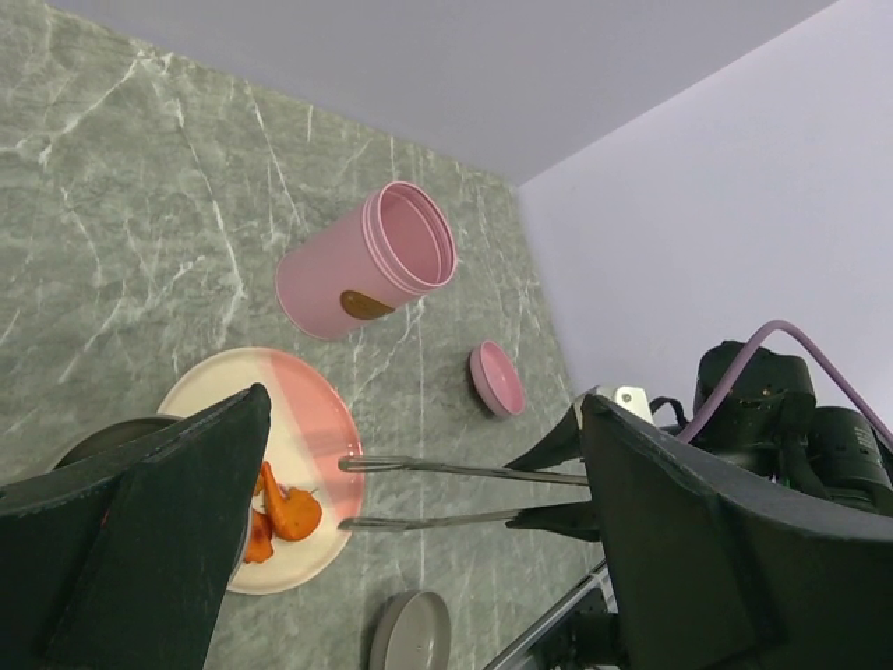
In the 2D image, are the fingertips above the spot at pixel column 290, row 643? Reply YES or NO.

YES

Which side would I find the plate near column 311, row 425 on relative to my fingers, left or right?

left

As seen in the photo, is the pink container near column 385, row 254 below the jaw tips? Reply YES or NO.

NO

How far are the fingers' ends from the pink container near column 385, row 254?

336 millimeters

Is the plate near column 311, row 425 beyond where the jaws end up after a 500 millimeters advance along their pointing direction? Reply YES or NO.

NO

